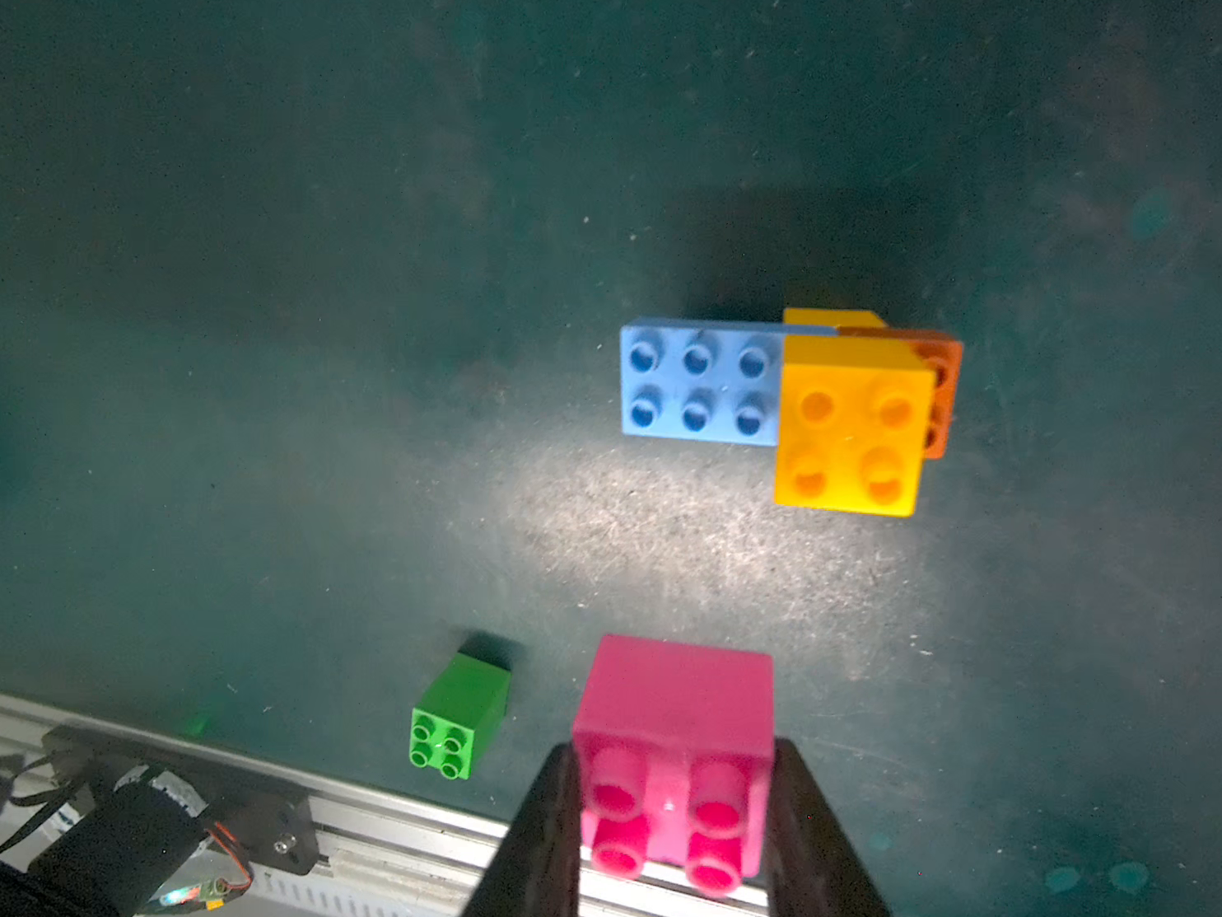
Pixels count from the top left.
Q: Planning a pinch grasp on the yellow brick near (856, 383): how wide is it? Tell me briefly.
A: Around 3.1 centimetres across.
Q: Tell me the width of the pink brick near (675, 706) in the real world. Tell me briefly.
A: Somewhere near 3.0 centimetres.
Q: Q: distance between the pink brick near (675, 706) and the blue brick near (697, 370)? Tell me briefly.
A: Looks like 9.7 centimetres.
